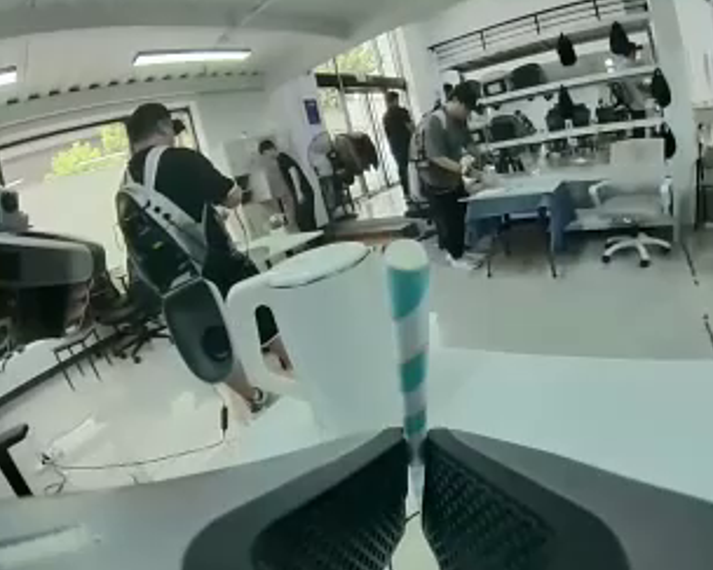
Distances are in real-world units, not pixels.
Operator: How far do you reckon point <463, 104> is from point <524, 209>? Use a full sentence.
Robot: The estimated distance from point <524, 209> to point <463, 104> is 99 cm.
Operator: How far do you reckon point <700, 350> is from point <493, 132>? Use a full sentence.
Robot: The estimated distance from point <493, 132> to point <700, 350> is 246 cm.
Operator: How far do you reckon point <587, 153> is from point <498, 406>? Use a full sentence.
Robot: The estimated distance from point <498, 406> to point <587, 153> is 325 cm.
